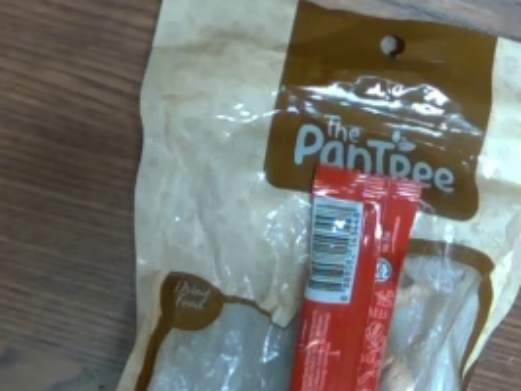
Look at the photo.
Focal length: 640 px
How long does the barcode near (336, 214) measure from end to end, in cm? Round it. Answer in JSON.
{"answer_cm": 3}
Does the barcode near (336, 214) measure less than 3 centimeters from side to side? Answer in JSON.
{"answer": true}
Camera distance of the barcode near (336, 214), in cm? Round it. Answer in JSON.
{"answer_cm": 20}
